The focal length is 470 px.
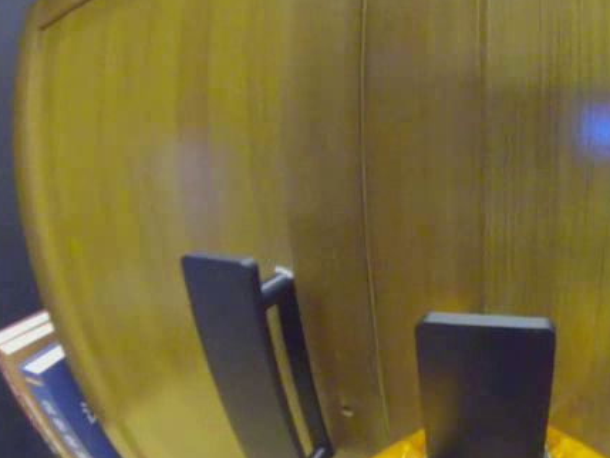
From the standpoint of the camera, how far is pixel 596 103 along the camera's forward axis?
0.098 meters

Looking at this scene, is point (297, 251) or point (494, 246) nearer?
point (494, 246)

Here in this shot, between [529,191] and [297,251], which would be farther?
[297,251]

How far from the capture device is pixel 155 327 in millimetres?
226

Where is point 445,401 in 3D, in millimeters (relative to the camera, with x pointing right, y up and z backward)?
(31, -47, -97)

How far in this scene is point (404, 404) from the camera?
15.8 centimetres

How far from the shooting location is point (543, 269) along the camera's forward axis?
0.118 metres

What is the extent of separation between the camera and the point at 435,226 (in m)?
0.133

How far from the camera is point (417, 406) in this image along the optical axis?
0.155m

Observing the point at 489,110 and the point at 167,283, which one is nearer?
the point at 489,110

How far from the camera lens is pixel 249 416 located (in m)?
0.145

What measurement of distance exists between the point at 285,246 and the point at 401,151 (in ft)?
0.190

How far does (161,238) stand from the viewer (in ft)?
0.661

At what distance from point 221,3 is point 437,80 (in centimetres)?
9.7

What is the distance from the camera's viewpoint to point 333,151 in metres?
0.144

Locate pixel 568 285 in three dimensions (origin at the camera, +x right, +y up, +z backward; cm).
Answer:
(7.5, -1.8, -11.4)

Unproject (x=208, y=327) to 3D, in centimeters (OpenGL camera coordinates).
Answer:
(-3.2, -3.3, -13.9)

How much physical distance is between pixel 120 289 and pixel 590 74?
0.238 metres

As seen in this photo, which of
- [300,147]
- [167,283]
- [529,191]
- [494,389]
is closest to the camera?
[494,389]

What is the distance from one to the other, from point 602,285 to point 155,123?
7.27 inches

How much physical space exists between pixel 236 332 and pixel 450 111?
9.5 cm

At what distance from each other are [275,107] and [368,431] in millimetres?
147

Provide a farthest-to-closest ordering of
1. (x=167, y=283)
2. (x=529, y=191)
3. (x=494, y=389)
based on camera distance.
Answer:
1. (x=167, y=283)
2. (x=529, y=191)
3. (x=494, y=389)
